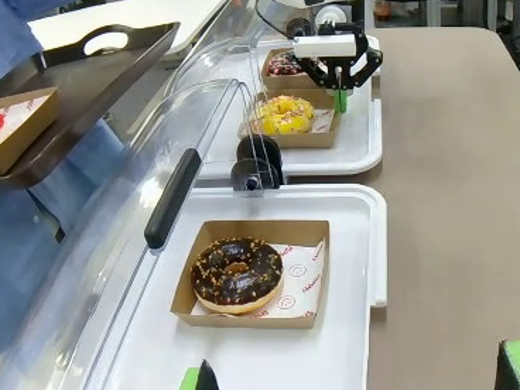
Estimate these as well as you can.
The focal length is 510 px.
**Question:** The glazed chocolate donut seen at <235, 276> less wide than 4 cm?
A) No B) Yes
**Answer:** A

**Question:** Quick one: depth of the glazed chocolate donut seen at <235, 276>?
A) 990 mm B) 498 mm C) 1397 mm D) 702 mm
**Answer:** B

